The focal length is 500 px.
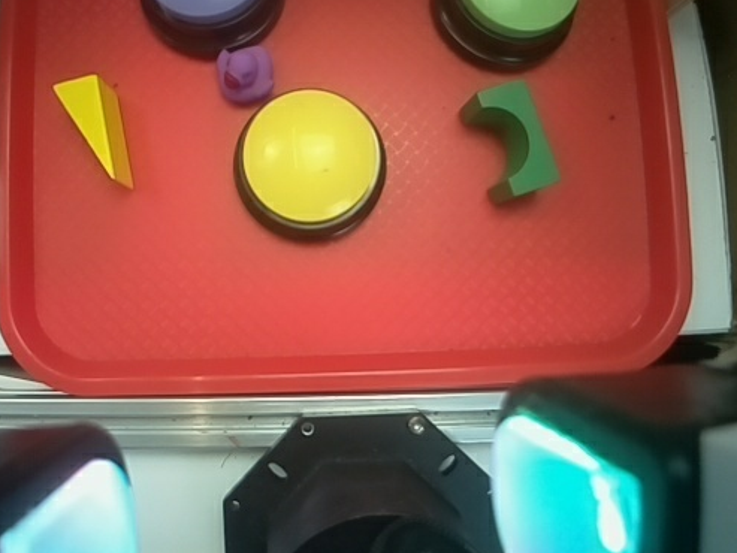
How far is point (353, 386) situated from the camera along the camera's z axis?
0.278m

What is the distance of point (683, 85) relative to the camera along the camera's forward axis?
0.328 m

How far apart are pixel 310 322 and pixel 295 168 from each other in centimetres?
8.8

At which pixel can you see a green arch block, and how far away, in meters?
[513,141], 0.292 meters

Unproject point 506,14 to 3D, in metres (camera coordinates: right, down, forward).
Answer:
(0.078, -0.147, 0.278)

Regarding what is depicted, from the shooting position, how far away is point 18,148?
26.4cm

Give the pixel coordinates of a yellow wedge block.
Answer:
[99, 127]

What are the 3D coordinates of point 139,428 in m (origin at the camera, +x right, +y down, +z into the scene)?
(-0.132, 0.088, 0.272)

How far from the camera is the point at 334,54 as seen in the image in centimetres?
29.5

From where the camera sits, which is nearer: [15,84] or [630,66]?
[15,84]

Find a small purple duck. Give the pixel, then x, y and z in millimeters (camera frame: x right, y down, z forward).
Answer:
(245, 72), at (-67, -112, 265)

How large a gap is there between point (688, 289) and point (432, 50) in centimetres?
21.1

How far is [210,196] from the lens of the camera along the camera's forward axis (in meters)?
0.283

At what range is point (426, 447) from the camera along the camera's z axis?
0.887 feet

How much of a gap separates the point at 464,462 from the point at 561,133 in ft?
0.669

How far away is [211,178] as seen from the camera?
28.3 centimetres

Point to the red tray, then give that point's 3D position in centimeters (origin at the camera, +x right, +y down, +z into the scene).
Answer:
[317,319], at (-2.9, 2.5, 28.6)

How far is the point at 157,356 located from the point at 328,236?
12.1 cm

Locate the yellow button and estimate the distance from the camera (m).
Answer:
(311, 159), 0.262 m

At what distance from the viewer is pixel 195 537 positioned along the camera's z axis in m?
0.276
